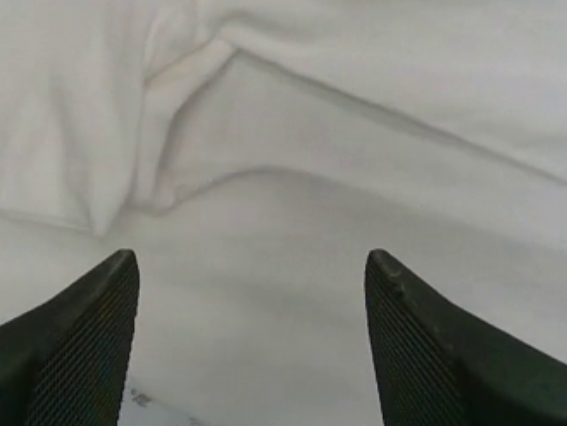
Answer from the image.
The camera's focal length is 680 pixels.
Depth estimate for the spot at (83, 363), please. 102 mm.
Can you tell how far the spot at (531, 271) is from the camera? 236 mm.
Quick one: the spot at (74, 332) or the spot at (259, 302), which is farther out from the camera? The spot at (259, 302).
